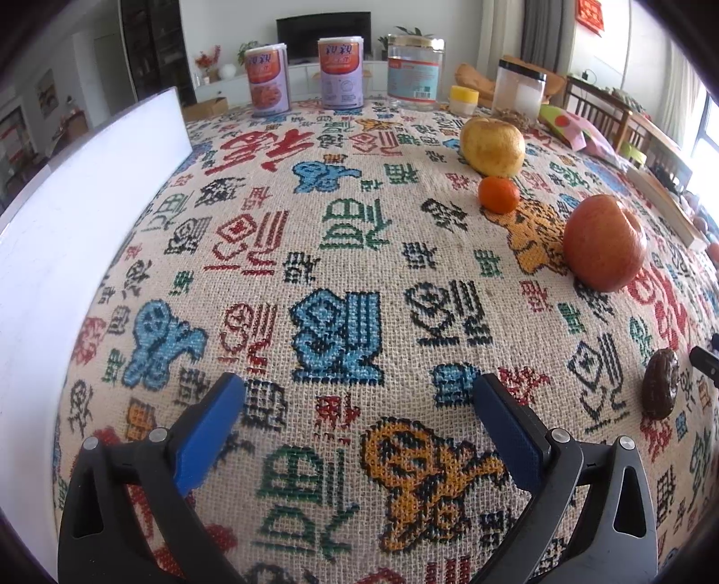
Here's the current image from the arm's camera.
the point at (514, 320) depth value	0.130 m
the point at (211, 413) camera range	0.079 m
point-to-point distance the point at (529, 212)–the point at (573, 391)	0.150 m
proximity winner the point at (302, 263) vs the point at (262, 512)	The point at (262, 512)
the point at (233, 301) depth from viewpoint	0.141 m
the point at (573, 391) z-depth	0.102 m
the point at (529, 212) depth estimate	0.189 m
